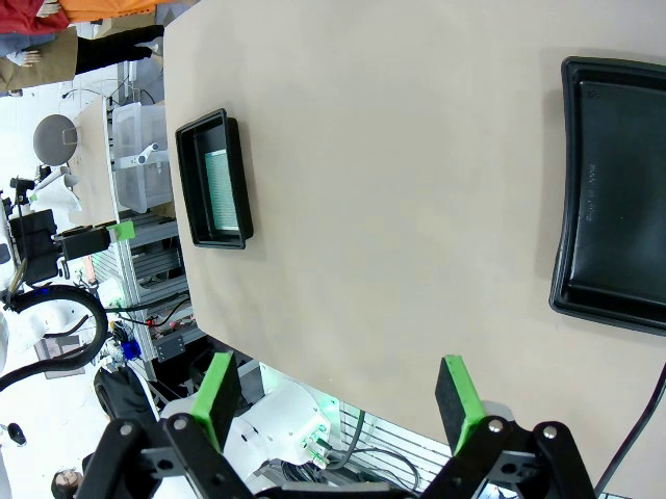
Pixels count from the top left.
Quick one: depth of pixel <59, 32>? Approximately 1.40 meters
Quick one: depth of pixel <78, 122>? Approximately 1.41 meters
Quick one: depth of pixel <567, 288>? Approximately 0.26 meters
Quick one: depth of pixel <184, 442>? Approximately 0.08 meters
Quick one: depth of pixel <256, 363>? Approximately 2.14 meters
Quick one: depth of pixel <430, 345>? Approximately 0.37 meters
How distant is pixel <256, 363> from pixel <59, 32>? Approximately 2.32 meters
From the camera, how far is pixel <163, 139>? Approximately 1.56 meters
